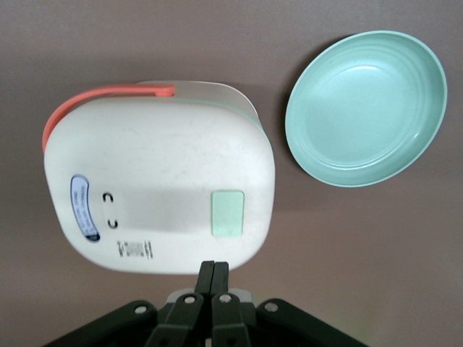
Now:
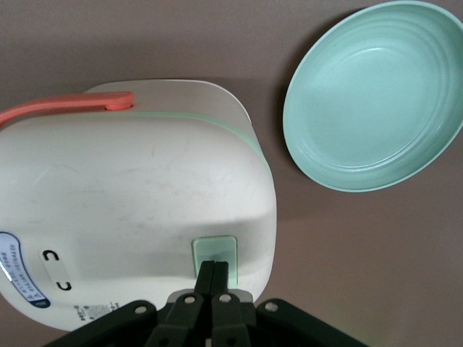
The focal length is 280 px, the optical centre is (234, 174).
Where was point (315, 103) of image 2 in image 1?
[313, 109]
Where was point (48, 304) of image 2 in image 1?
[98, 239]
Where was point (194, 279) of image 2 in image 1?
[210, 225]
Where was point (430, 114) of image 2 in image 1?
[409, 124]
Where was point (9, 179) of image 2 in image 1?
[90, 136]
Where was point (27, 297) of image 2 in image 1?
[84, 231]
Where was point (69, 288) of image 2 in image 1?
[116, 226]
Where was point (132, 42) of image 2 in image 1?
[168, 50]
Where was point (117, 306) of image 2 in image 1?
[149, 245]
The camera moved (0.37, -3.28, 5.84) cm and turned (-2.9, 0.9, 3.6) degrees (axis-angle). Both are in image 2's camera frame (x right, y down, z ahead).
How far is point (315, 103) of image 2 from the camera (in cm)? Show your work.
Match in image 1: (313, 109)
Lens distortion: small
With the camera's turn undone = (313, 109) rotated by (2.9, -0.9, -3.6) degrees = (305, 89)
Disparity in y = 89 - 103 = -14 px
Pixels from centre = 89 - 174 = -85 px
Depth = (focal length * move down - pixels from centre * move ahead) / disparity = (280 * (-3.28) - (-85) * 5.84) / (-14) = (-918.4 - (-496.4)) / (-14) = -422 / (-14) = 30.1 cm
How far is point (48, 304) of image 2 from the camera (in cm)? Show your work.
Match in image 1: (98, 239)
Lens distortion: small
With the camera's turn undone = (98, 239) rotated by (2.9, -0.9, -3.6) degrees = (98, 233)
Disparity in y = 233 - 304 = -71 px
Pixels from centre = 233 - 174 = 59 px
Depth = (focal length * move down - pixels from centre * move ahead) / disparity = (280 * (-3.28) - 59 * 5.84) / (-71) = (-918.4 - 344.56) / (-71) = -1262.96 / (-71) = 17.8 cm
